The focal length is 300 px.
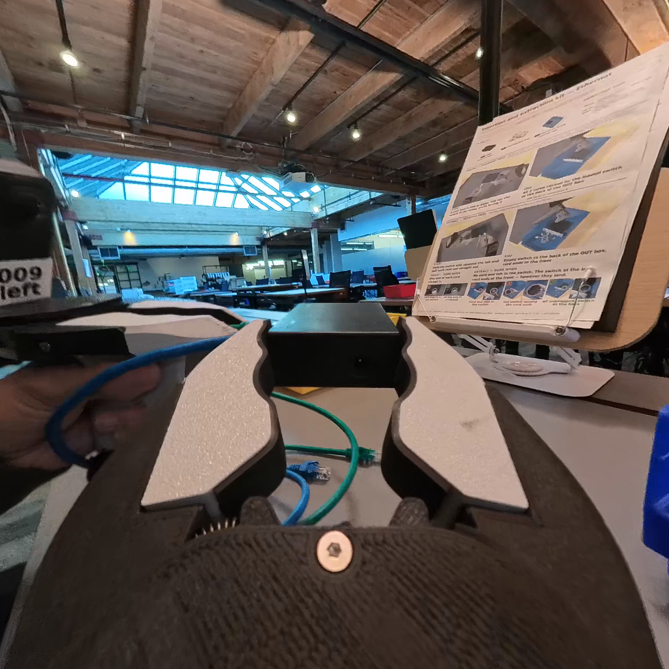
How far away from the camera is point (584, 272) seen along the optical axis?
0.39 metres

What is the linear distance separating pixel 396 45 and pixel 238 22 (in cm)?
175.4

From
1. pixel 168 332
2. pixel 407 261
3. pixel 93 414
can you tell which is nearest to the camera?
pixel 168 332

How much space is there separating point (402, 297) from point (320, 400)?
2218mm

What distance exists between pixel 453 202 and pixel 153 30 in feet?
12.39

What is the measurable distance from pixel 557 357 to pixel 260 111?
514.7cm

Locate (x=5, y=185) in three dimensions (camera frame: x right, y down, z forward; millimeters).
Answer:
(-176, -79, 164)

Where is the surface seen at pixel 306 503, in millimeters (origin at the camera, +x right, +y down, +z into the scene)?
(-22, 138, 240)

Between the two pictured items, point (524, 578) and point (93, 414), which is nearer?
point (524, 578)

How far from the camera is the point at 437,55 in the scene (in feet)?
12.44

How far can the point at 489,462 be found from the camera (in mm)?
68

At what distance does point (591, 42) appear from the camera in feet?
9.43

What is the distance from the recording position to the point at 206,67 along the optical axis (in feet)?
12.03

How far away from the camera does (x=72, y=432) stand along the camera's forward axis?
18.2 centimetres

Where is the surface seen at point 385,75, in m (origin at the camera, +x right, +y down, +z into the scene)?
(0.629, -3.153, 3.783)

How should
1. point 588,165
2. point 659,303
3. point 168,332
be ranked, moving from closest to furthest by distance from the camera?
point 168,332
point 659,303
point 588,165

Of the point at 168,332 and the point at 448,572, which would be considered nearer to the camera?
the point at 448,572

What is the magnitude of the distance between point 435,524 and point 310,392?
0.46m

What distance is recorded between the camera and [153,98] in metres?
4.12

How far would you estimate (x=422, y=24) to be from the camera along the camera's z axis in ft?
10.78

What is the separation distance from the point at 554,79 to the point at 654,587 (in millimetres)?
6290

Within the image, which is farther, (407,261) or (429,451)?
(407,261)

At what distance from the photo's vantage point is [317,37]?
10.985 feet
